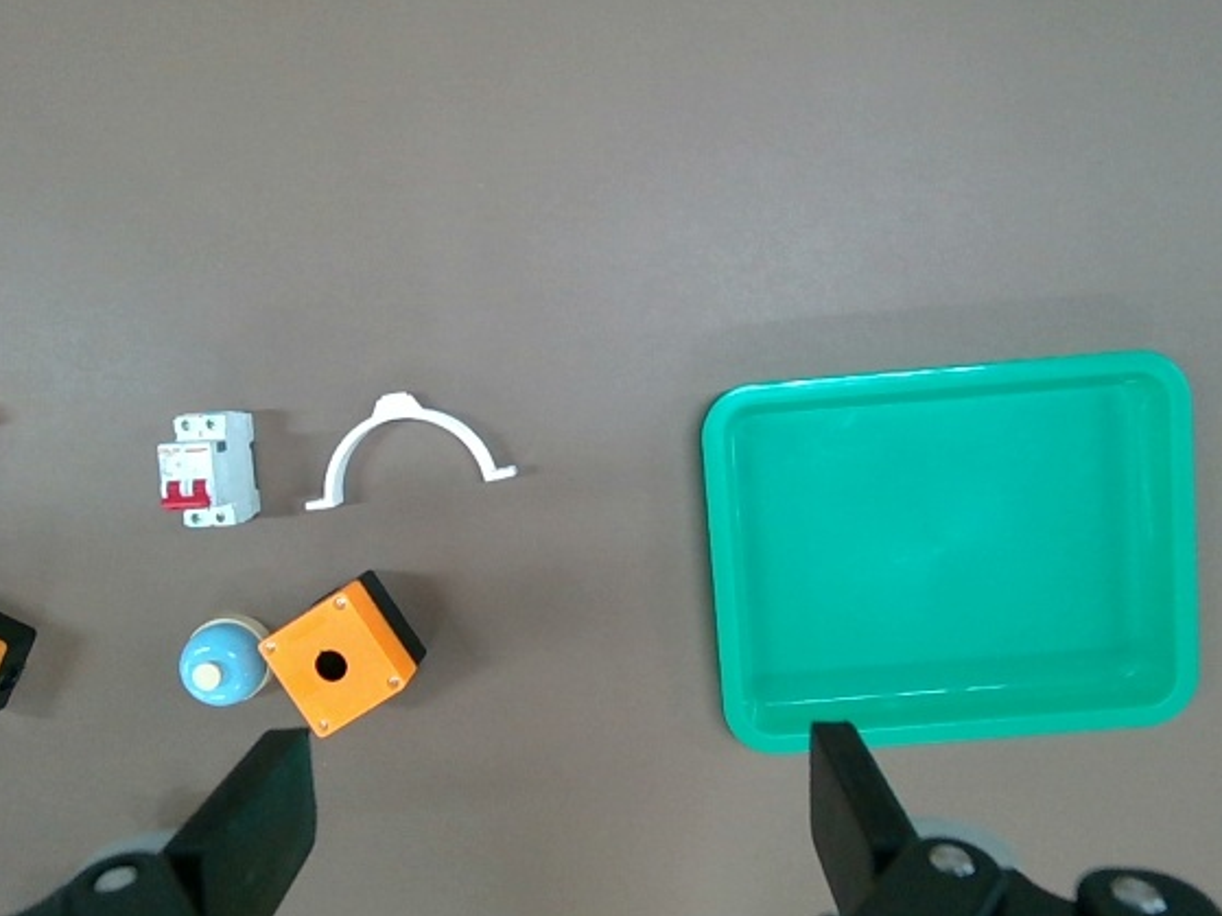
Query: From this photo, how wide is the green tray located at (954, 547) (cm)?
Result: approx. 32.9 cm
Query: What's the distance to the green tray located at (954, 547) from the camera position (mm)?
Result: approx. 609 mm
